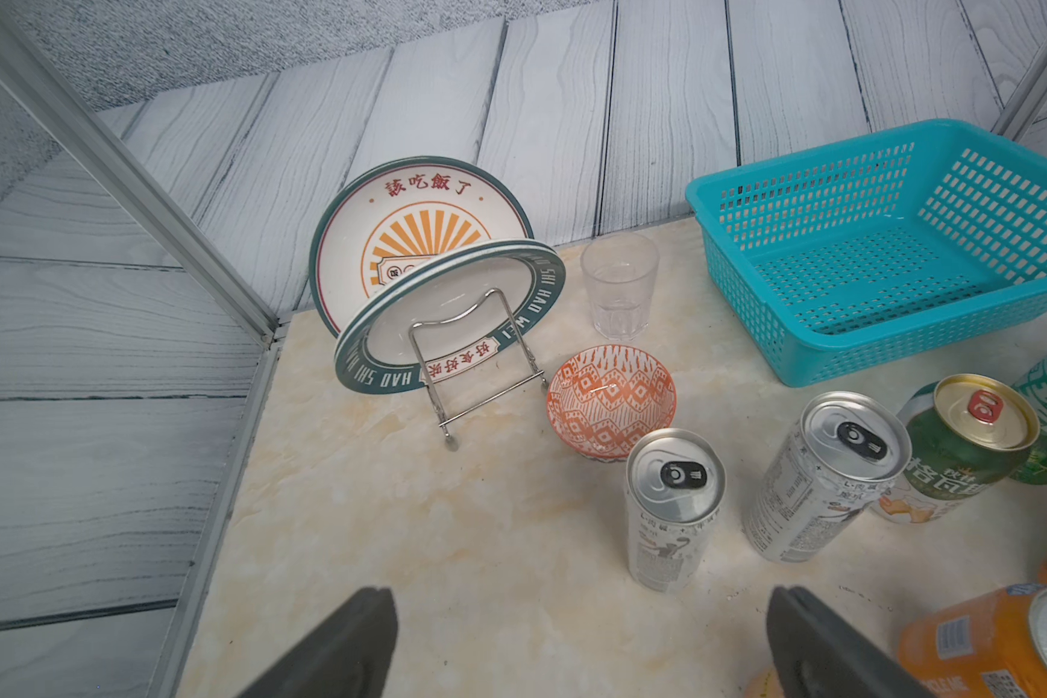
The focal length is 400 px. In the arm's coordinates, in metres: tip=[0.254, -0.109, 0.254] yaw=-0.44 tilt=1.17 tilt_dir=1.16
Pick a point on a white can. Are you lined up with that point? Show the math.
White can: pixel (671, 506)
Going straight down, the gripper lands at: (599, 687)
Gap right in the picture: about 0.045 m
Gap up in the picture: about 0.062 m
Picture right, in the arm's axes = (cos(yaw), sin(yaw)) = (cos(-0.44), sin(-0.44)) = (0.905, -0.426)
Picture up, in the arm's axes = (-sin(yaw), cos(yaw)) = (0.426, 0.905)
Move = gap right * picture right + gap up * picture up = 0.045 * (0.905, -0.426) + 0.062 * (0.426, 0.905) = (0.067, 0.037) m
New position = tip + move = (0.254, -0.109) + (0.067, 0.037) = (0.321, -0.072) m
Distance to move = sqrt(0.067^2 + 0.037^2) = 0.077 m
Lined up (within 0.02 m)? 0.077 >= 0.02, so no
